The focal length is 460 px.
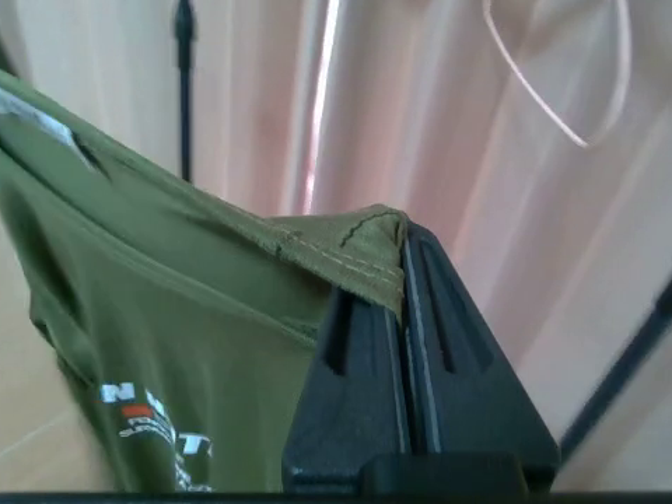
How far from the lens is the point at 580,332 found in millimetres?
648

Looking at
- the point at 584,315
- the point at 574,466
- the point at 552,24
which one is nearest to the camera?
the point at 552,24

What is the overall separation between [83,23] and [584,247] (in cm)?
95.5

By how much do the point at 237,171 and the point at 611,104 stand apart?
60.0cm

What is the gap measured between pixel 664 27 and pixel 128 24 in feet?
2.64

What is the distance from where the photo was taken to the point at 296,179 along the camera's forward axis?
781 mm

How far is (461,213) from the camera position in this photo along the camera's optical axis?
662mm

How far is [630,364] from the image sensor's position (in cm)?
41.4

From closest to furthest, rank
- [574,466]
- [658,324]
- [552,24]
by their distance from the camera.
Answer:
1. [658,324]
2. [552,24]
3. [574,466]

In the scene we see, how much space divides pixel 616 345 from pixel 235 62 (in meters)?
0.72

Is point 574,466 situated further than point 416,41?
Yes

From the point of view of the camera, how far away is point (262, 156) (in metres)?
0.80

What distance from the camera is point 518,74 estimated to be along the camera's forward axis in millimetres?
535

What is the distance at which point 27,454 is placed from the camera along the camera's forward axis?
875 millimetres

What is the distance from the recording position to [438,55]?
1.829ft

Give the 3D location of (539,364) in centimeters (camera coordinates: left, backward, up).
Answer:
(-32.6, -70.8, -18.1)

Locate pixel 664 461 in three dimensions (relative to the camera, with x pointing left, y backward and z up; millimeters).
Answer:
(-513, -676, -327)

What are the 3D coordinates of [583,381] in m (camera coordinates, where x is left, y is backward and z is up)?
(-0.385, -0.685, -0.202)

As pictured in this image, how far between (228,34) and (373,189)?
0.33 m

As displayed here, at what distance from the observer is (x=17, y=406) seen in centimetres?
94.7

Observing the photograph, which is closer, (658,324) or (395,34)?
(658,324)

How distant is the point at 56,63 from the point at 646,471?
1337 mm
